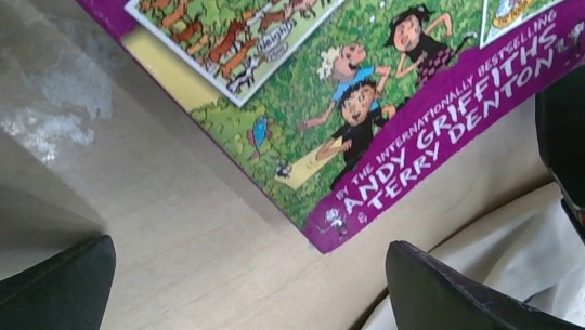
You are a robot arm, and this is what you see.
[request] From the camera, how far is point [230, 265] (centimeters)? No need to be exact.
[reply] 20
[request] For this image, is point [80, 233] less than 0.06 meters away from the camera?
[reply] no
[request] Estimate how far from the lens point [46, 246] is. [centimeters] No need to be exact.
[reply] 14
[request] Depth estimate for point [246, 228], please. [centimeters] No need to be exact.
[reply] 19
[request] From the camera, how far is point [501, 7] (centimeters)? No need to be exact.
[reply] 14
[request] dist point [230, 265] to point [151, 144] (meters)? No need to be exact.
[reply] 0.08
